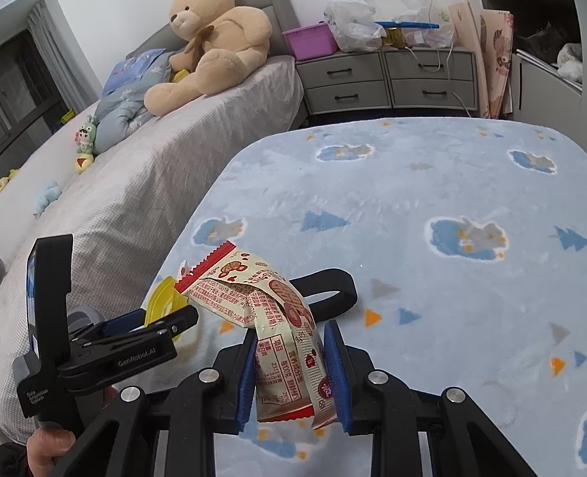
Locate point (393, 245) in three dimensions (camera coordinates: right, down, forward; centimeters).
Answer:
(9.4, 0.6, 23.6)

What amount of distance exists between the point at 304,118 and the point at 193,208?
3.135 ft

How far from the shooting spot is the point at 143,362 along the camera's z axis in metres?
0.133

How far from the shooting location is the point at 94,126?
1.240 m

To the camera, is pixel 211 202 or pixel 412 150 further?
pixel 211 202

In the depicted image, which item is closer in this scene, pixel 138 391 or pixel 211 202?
pixel 138 391

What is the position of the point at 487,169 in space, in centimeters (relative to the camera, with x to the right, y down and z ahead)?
(25.0, -9.7, 26.4)

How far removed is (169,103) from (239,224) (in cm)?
105.1

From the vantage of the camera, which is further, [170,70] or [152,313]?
[170,70]

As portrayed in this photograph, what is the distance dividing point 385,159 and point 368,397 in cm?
32.9

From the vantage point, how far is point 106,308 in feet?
1.463

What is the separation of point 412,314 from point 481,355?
0.219 ft

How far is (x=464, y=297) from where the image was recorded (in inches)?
6.96

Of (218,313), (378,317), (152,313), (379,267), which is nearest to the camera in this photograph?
(218,313)

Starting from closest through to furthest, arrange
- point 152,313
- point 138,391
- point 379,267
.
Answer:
point 138,391
point 379,267
point 152,313

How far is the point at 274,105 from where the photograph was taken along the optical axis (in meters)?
1.033

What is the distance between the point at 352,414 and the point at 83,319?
1.510ft

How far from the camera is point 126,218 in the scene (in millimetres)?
510

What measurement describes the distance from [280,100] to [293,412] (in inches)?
47.80

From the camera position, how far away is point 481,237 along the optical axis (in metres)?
0.206

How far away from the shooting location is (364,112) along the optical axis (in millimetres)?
1318

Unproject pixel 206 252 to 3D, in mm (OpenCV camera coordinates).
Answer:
(-109, 17, 316)

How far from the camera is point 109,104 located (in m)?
1.201
